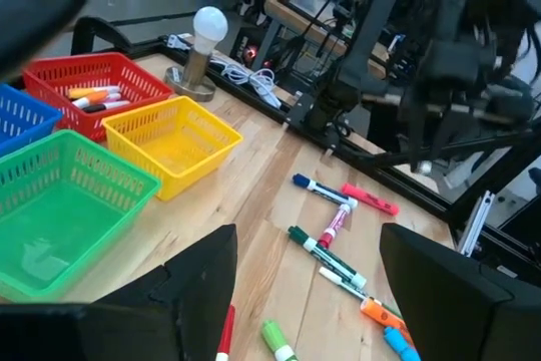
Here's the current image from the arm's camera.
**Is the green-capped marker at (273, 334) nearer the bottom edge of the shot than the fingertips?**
yes

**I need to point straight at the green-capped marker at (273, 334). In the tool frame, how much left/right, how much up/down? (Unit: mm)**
left by 20 mm and down by 186 mm

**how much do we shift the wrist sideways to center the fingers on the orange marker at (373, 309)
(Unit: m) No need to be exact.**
right by 0.10 m

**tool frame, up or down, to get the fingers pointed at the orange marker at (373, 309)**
down

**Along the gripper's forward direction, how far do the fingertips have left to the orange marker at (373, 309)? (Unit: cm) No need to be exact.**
23 cm

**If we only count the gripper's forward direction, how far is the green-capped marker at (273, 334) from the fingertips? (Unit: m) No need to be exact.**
0.15 m

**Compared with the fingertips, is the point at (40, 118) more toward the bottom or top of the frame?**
top

